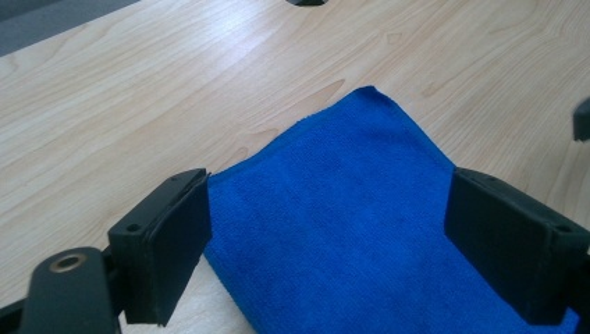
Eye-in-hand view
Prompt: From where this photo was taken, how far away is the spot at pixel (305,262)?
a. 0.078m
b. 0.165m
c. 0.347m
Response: b. 0.165m

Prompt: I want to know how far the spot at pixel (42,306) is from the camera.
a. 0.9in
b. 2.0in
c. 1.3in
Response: b. 2.0in

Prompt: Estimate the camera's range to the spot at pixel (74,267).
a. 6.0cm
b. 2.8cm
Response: a. 6.0cm

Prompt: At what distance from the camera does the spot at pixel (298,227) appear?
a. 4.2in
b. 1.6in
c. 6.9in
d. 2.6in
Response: c. 6.9in

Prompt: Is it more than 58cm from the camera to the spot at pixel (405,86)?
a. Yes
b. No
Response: b. No

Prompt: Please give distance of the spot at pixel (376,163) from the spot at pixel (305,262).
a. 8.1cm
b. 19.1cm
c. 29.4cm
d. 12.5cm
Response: a. 8.1cm

